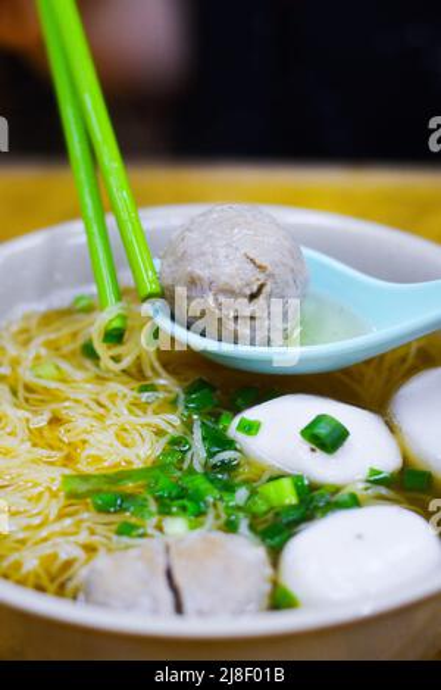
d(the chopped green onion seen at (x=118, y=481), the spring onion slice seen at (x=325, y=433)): 5.6 centimetres.
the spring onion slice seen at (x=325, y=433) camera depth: 31.6 centimetres.
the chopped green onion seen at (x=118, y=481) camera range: 32.0 centimetres.
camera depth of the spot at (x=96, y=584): 27.6 centimetres.
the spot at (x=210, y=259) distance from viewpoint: 33.1 centimetres.
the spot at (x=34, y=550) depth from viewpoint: 30.4 centimetres.
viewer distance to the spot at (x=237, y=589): 27.4 centimetres.
